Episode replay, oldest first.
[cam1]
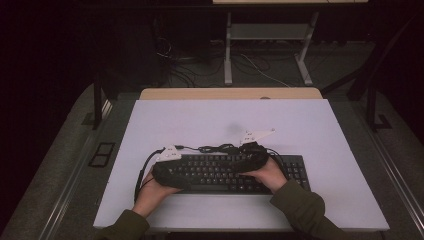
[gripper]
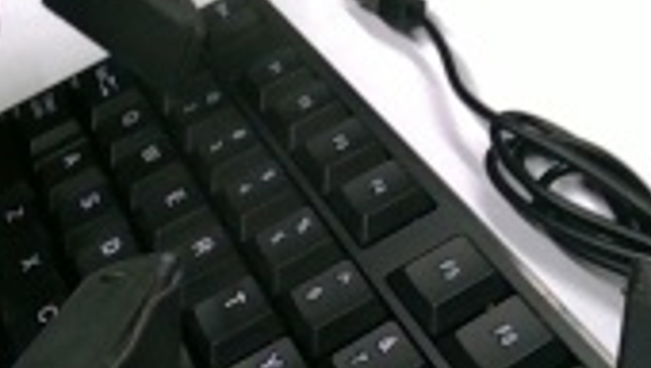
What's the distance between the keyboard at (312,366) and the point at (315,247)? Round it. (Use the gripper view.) 1in
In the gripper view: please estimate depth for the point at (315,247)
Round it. 7in
